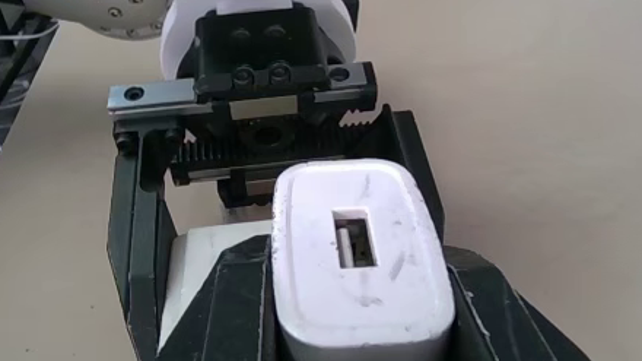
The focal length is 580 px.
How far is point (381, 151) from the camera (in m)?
0.166
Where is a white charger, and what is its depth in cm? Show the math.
Location: (362, 293)
Edges: (284, 343), (447, 332)
Size in pixels = sqrt((447 - 284)^2 + (343 - 332)^2) = 163 px
Actual size: about 1.9 cm
Depth = focal length * actual size / size in pixels = 580 * 1.9 / 163 = 6.8 cm
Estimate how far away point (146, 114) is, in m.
0.147
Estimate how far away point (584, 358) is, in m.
0.064
